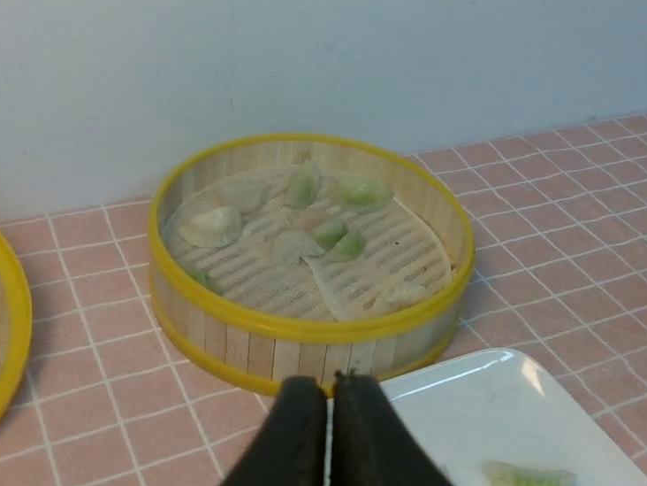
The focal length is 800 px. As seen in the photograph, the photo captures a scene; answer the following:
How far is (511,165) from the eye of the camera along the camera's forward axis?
2.887ft

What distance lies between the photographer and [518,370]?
601 millimetres

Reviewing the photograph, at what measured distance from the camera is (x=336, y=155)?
740 mm

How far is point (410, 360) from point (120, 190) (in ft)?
1.055

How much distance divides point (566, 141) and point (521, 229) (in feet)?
0.691

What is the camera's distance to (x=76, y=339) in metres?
0.600

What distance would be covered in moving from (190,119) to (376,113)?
20.1 cm

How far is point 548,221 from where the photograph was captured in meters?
0.799

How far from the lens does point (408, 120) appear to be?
33.29 inches

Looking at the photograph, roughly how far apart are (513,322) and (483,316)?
26 millimetres

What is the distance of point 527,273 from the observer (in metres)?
0.728

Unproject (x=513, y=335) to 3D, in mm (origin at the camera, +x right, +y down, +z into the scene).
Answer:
(156, 76, 658)

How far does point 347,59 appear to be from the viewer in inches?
29.85

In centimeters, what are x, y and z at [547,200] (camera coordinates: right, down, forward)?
(23.3, -4.4, 83.2)

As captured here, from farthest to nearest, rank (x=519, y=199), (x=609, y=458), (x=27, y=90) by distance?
(x=519, y=199)
(x=27, y=90)
(x=609, y=458)

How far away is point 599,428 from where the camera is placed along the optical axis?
1.841 feet

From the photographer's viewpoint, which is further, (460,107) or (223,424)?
(460,107)

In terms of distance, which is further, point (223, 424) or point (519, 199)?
point (519, 199)

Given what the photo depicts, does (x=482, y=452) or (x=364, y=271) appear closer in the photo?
(x=482, y=452)

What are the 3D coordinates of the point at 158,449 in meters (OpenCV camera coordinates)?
(-0.109, 0.137, 0.530)

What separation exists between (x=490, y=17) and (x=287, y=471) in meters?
0.780

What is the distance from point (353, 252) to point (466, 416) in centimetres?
16.5

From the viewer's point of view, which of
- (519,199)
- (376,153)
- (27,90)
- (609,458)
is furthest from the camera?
(519,199)
